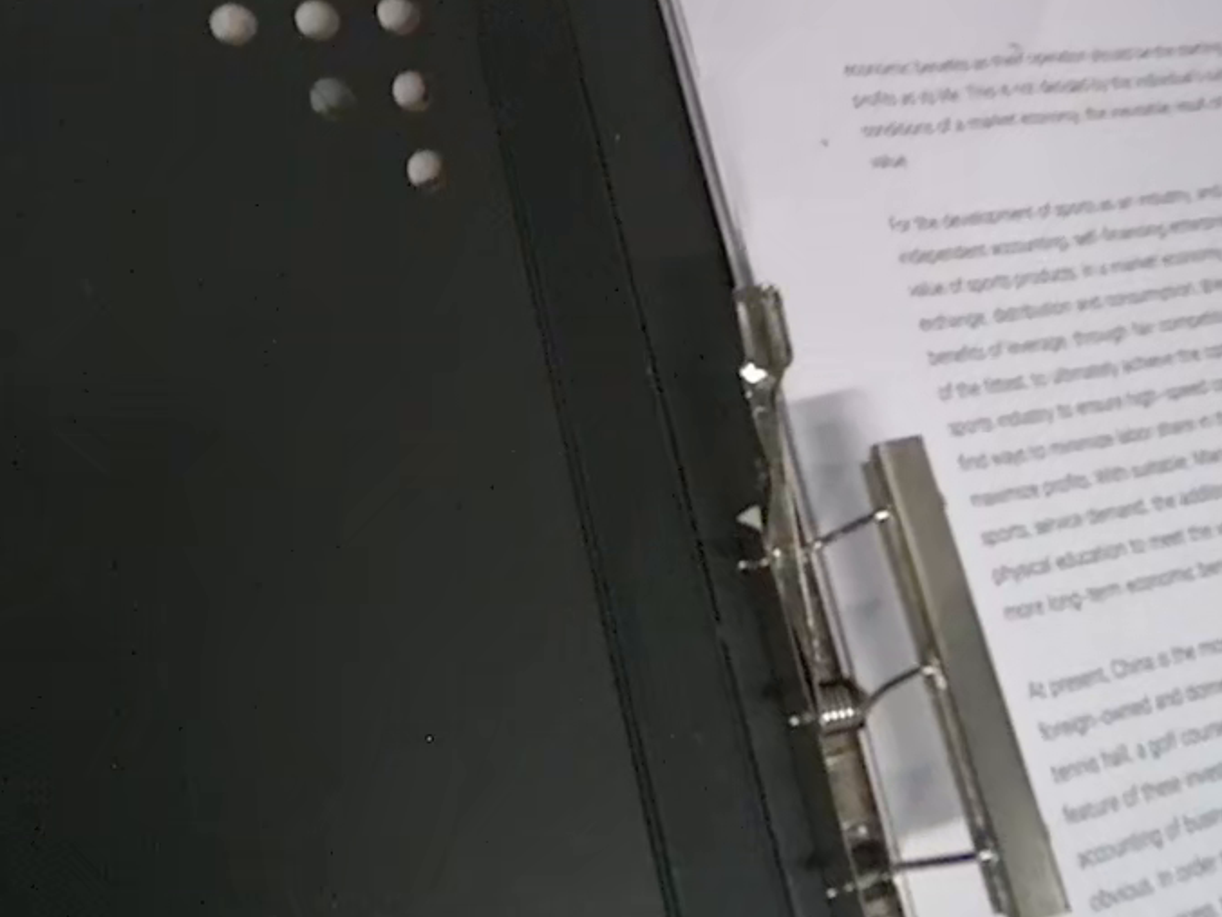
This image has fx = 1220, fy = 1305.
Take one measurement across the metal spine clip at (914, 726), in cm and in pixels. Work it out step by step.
Physical size ≈ 3.4 cm
Opposite edges: (810, 753), (1004, 704)
Apparent size = √((1004 − 810)² + (753 − 704)²) = 200 px
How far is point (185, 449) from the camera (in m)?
0.191
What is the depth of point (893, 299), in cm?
23.3
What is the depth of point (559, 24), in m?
0.235
